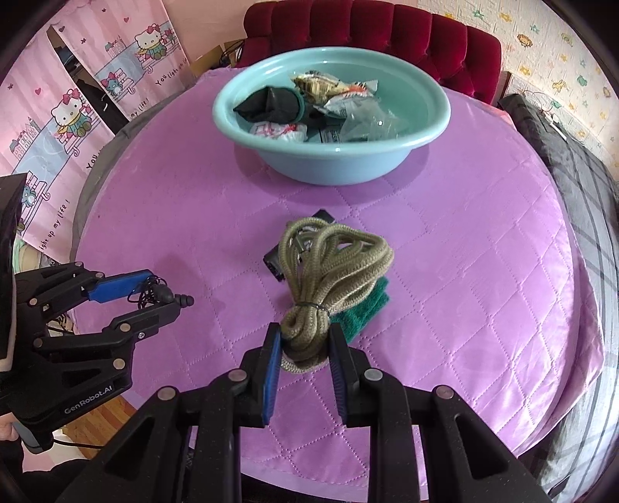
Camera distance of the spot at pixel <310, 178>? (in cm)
23.9 cm

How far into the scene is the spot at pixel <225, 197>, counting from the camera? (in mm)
273 mm

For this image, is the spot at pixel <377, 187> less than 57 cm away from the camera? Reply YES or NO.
YES

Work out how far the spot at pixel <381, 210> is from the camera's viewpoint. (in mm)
241 mm

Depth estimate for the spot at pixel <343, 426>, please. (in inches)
7.0 in

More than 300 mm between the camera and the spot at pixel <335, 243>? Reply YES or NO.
NO

